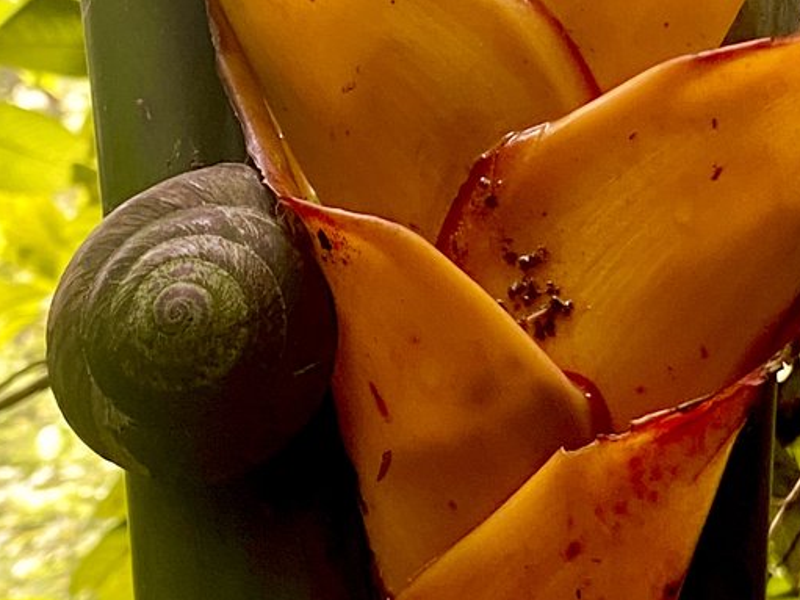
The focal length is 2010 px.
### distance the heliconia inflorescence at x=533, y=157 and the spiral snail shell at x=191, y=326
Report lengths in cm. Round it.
6 centimeters

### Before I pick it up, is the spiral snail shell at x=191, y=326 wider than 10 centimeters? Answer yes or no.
No

